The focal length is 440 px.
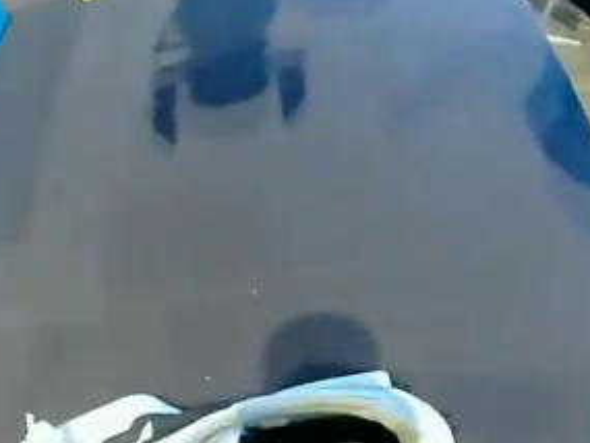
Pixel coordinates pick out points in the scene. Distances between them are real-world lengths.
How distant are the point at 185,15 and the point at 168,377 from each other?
13.83 inches

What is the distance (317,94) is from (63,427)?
30.4cm

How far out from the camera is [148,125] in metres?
0.35

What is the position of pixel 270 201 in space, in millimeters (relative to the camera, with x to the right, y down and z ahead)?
(-18, -14, 313)

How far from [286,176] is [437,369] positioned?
0.17m

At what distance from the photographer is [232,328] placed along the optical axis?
27.6cm

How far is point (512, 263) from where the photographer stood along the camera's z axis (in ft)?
0.93

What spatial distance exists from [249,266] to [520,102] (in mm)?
273

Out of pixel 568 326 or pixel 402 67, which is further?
pixel 402 67

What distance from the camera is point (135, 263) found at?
0.30m

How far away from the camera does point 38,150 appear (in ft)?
1.17

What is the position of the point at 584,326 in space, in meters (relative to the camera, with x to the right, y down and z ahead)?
(0.208, 0.069, 0.260)

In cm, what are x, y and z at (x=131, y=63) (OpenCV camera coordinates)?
(-16.4, -15.9, 39.1)

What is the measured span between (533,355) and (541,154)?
0.17 meters

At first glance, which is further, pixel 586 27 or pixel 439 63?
pixel 586 27

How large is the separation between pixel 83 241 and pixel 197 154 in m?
0.11

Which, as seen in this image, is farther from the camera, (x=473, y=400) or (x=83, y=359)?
(x=83, y=359)

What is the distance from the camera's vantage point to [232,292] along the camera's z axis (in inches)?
11.25

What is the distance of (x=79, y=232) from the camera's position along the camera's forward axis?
0.32 meters

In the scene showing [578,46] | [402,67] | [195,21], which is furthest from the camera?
[578,46]

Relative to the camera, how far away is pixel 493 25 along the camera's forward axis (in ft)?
1.30

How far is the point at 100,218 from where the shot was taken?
31.9 centimetres

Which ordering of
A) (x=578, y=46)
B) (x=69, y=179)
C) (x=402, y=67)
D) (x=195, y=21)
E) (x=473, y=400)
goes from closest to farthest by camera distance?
(x=473, y=400) < (x=69, y=179) < (x=402, y=67) < (x=195, y=21) < (x=578, y=46)
